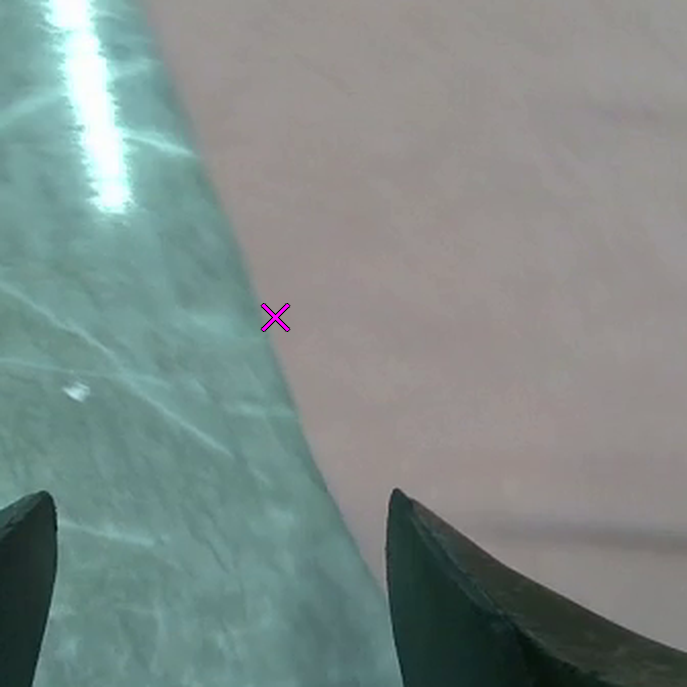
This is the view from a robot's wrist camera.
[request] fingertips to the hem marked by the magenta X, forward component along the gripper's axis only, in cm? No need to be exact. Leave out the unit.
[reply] 10
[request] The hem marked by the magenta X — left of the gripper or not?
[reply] no
